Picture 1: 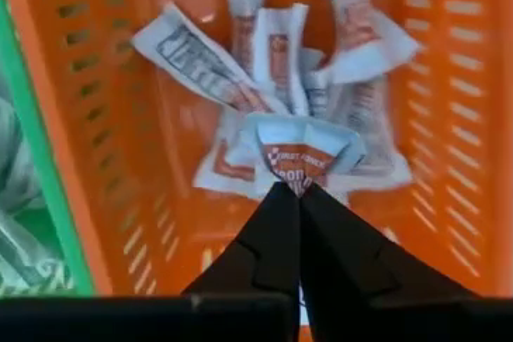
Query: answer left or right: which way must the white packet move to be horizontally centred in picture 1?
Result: right
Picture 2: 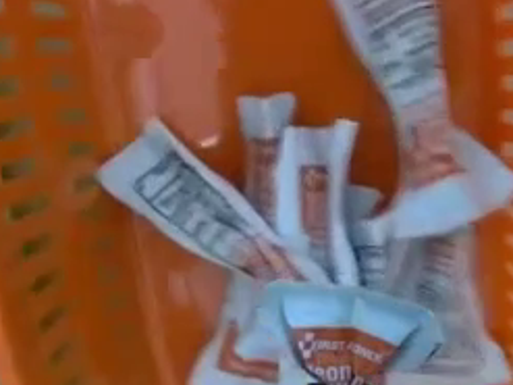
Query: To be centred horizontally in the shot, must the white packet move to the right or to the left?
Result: right
